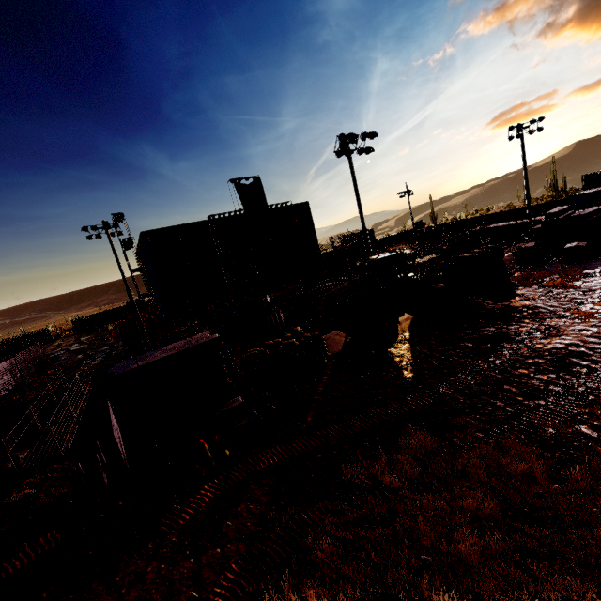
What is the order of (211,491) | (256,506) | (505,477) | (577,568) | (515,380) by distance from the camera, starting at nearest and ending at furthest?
(577,568) → (505,477) → (256,506) → (211,491) → (515,380)

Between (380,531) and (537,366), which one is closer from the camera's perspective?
(380,531)

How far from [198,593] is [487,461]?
21.8ft

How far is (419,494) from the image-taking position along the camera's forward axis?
6.63m

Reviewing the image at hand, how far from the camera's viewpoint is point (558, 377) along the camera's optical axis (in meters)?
9.34

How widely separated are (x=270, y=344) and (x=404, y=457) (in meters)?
9.02

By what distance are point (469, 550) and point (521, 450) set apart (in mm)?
2743

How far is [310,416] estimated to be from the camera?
10.6 m

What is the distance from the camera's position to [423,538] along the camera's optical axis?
5664 mm

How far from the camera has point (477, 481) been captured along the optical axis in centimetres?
659

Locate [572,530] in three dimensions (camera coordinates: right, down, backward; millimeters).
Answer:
(4658, 3934, -5148)

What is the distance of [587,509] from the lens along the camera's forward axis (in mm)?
5488

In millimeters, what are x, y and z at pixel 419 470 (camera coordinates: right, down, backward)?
(2800, 4017, -7082)

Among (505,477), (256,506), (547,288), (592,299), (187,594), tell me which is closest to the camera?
(187,594)

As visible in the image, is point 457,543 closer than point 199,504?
Yes

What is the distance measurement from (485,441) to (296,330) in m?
9.86

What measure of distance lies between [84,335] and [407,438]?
5718 cm

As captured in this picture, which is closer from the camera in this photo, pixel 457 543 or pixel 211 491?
pixel 457 543

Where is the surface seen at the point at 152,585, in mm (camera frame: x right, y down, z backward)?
(-3020, 5820, -6137)

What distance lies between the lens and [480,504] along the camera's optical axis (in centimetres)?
589

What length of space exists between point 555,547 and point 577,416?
13.0 ft

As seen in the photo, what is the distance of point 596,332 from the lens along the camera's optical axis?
11.1m

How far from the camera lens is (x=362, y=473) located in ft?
24.9
